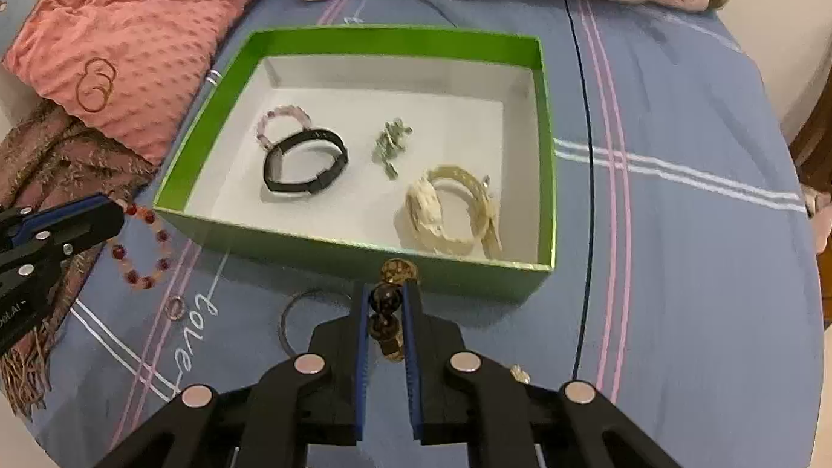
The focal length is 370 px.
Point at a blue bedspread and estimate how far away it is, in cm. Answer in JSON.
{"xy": [690, 170], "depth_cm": 27.9}
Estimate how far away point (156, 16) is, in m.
0.35
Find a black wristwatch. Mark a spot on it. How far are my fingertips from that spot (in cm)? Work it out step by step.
Where the fingertips would meet: at (390, 300), depth ≈ 12.9 cm
Black wristwatch: at (318, 134), depth ≈ 32.1 cm
Ahead = object depth − fingertip depth = 32.1 − 12.9 = 19.2 cm
Right of the fingertips ≈ -6.2 cm
Down from the fingertips ≈ -9.2 cm
Straight-line distance = √(ahead² + right² + down²) = √(19.2² + (-6.2)² + (-9.2)²) = 22.2 cm
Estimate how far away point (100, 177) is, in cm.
32.0
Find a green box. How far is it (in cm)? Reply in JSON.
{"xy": [351, 71], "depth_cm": 36.0}
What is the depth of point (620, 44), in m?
0.38
